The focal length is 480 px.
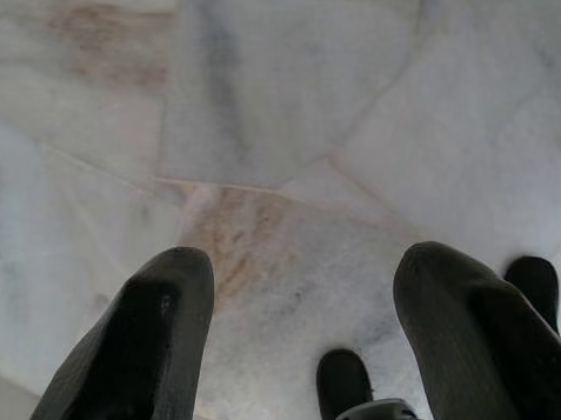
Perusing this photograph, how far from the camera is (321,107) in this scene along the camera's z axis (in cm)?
68.3

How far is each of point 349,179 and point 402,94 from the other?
14.2 centimetres

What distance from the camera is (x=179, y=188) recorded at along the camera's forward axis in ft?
2.216

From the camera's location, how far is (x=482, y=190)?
664 millimetres

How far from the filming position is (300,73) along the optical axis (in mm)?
691

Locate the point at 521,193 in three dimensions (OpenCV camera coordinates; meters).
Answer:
(0.331, -0.022, 0.662)

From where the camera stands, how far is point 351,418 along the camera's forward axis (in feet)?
1.649

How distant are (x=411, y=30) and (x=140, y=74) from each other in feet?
1.291

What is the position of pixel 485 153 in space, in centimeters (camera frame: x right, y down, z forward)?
(28.3, -7.8, 66.9)

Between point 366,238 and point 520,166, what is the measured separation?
23.5cm

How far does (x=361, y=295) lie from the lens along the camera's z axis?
65.1cm

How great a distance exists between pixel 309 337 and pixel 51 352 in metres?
0.366

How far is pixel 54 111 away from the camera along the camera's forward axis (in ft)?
2.285

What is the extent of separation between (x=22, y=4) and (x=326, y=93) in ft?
1.570

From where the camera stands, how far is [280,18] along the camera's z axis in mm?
702

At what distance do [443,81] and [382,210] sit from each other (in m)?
0.202

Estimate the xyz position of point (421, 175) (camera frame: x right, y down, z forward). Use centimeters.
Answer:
(19.5, -4.7, 66.8)

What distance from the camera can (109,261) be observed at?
2.192 feet
